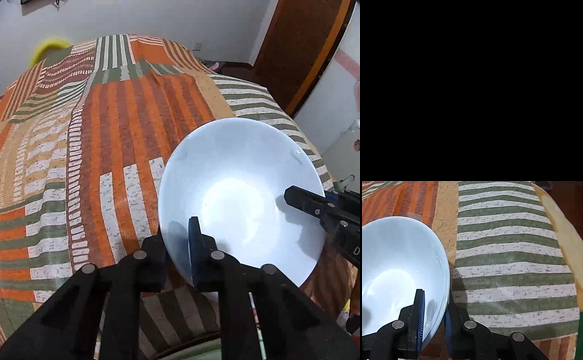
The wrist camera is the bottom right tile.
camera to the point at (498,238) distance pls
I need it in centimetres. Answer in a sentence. The range from the camera to the point at (498,238) is 18 cm.
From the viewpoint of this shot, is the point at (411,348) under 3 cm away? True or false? False.
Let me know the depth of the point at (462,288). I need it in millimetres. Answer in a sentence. The point at (462,288) sits 158 mm from the camera.
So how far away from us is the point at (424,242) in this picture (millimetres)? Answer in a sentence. The range from the camera to the point at (424,242) is 133 mm.
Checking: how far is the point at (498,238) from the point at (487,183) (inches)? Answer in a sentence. Measured point to point, the point at (498,238) and the point at (487,183) are 5 in apart.
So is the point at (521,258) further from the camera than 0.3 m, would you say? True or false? False.
